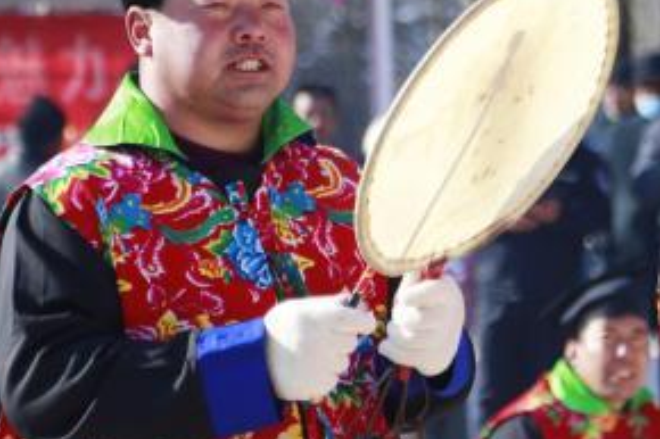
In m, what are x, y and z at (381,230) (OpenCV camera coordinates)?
(0.06, 0.01, 5.33)

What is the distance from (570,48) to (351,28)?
4524 cm

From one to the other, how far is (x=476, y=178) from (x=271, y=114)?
675 millimetres

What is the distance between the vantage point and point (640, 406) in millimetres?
9723

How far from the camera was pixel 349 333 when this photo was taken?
532cm

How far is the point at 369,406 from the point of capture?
5919 mm

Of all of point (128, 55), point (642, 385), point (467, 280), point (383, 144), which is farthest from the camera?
point (128, 55)

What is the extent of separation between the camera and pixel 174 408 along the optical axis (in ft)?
17.8

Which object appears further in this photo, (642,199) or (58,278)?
(642,199)

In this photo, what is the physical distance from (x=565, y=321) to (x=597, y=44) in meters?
4.42

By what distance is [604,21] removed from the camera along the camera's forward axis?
565 cm

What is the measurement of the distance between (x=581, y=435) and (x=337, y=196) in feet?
11.2

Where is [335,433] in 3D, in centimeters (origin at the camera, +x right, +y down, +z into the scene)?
(1, 29, 583)

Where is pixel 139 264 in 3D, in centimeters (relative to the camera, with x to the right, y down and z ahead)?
(-25, 6, 572)

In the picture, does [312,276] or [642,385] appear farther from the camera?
[642,385]

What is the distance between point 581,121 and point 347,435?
1.98 ft

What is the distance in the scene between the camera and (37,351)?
5566 millimetres

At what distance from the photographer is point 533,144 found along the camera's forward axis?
553 centimetres

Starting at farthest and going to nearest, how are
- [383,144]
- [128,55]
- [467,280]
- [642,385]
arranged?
[128,55], [467,280], [642,385], [383,144]

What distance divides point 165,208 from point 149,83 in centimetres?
25

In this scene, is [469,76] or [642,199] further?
[642,199]

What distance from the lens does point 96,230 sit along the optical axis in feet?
18.8

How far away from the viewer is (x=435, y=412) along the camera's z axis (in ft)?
20.1
